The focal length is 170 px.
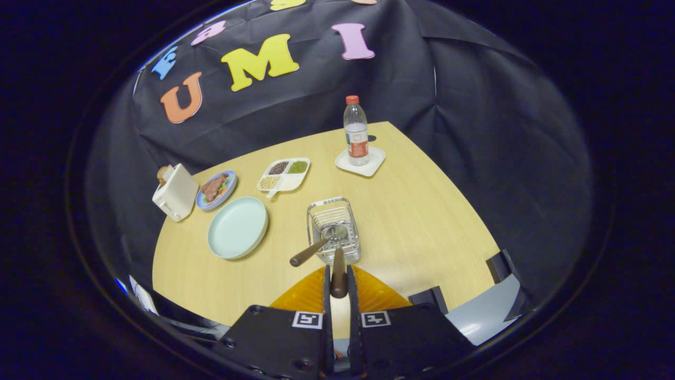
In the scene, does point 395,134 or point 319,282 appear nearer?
point 319,282

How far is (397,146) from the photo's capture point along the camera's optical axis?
0.554m

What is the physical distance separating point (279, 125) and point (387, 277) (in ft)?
2.850

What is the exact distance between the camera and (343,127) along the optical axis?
840mm

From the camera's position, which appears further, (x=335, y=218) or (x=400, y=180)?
(x=400, y=180)

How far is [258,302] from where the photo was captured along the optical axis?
0.237 metres

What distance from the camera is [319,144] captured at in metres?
0.656

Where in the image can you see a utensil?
(338, 271)

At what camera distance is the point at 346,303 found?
0.748ft

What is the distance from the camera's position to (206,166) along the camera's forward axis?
77.9cm

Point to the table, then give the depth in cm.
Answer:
(422, 210), 34.8 cm

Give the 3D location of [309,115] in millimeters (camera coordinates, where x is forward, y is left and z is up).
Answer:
(762, 164, 455)

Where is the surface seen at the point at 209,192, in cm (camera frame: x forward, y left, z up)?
(49.1, 49.6, 0.7)

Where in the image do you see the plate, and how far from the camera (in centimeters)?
(237,227), 38.9 centimeters

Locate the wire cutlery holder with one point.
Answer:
(357, 248)

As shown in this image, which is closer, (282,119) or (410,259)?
(410,259)

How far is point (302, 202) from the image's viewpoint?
43.0 cm

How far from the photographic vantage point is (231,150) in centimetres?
78.1

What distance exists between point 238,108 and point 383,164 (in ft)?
2.561

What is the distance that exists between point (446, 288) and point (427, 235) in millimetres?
134

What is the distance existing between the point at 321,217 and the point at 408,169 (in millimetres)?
301
